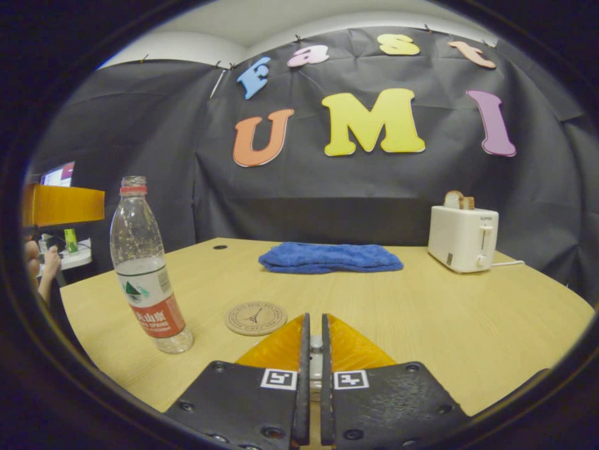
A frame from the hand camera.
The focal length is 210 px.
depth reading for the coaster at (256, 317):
26.0 centimeters
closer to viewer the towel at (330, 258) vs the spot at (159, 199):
the towel at (330, 258)
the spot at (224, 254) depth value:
62.1 centimeters
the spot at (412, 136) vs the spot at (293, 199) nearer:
the spot at (412, 136)
